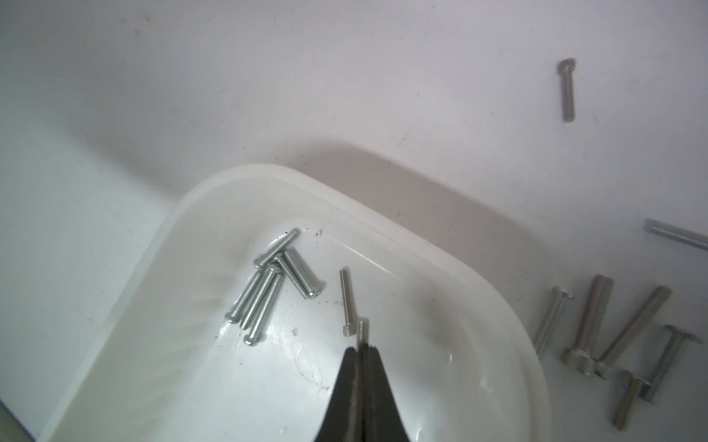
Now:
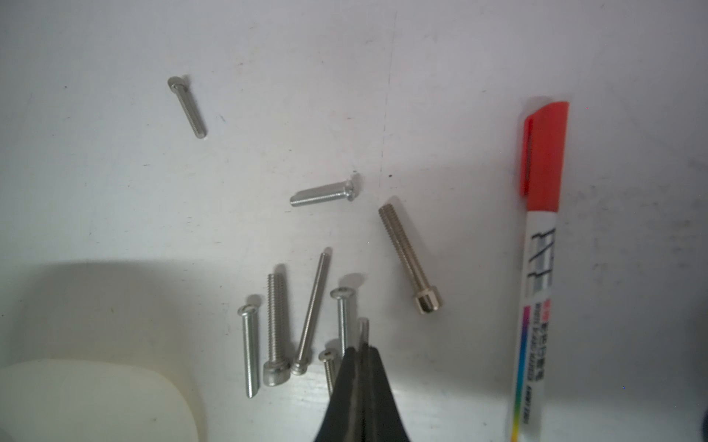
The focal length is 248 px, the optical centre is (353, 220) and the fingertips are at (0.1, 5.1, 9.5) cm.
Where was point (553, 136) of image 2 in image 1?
out of view
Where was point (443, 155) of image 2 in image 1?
out of view
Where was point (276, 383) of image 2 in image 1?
[575, 367]
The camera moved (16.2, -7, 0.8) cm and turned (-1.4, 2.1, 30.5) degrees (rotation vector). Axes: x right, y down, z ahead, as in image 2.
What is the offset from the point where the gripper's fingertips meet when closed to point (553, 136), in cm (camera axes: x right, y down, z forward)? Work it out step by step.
Match in image 1: out of view, so can't triangulate
Depth ≈ 9.9 cm
Right of the camera ≈ 8.0 cm
Down from the camera ≈ -3.1 cm
Offset = (right, down, depth) − fingertips = (8.0, -3.1, 9.9) − (0.1, 5.1, 9.5) = (7.9, -8.2, 0.4) cm
Between the fingers? no
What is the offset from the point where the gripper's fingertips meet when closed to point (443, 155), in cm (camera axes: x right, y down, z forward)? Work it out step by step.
Match in image 1: out of view, so can't triangulate
Depth ≈ 11.6 cm
Right of the camera ≈ 4.2 cm
Down from the camera ≈ -2.8 cm
Offset = (right, down, depth) − fingertips = (4.2, -2.8, 11.6) − (0.1, 5.1, 9.5) = (4.1, -7.9, 2.1) cm
Between the fingers? no
